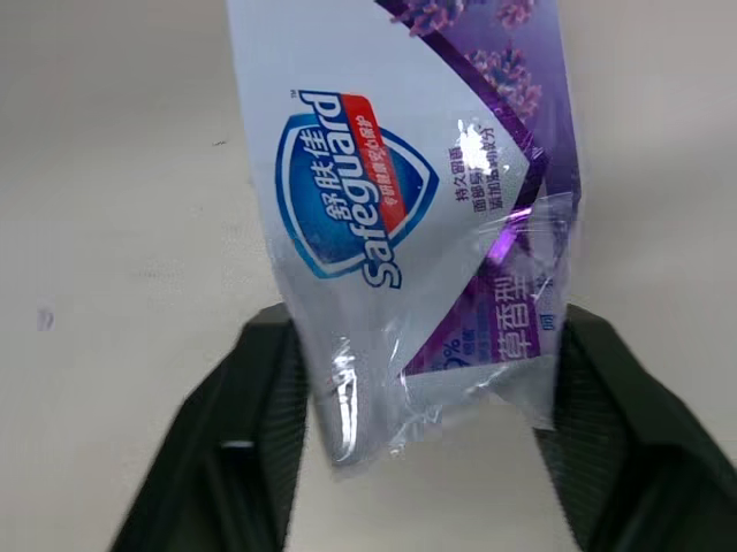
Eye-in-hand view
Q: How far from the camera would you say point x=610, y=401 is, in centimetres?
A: Approx. 6.4 cm.
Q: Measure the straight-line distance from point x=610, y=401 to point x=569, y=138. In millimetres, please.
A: Approx. 48 mm.
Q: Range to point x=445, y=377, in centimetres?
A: Approx. 7.9 cm.
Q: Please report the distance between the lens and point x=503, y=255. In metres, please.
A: Approx. 0.079 m.
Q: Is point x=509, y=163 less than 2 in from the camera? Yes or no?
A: No.
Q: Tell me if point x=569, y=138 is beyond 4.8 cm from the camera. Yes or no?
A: Yes.
